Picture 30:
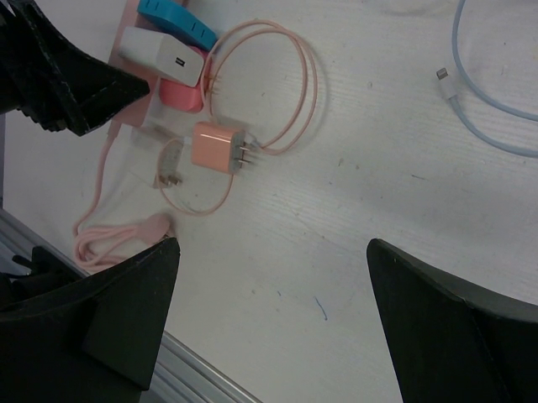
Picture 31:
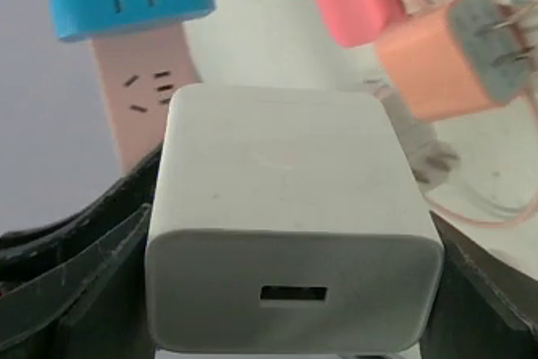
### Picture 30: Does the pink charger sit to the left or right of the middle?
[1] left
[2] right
[1] left

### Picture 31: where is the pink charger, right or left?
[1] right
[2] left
[1] right

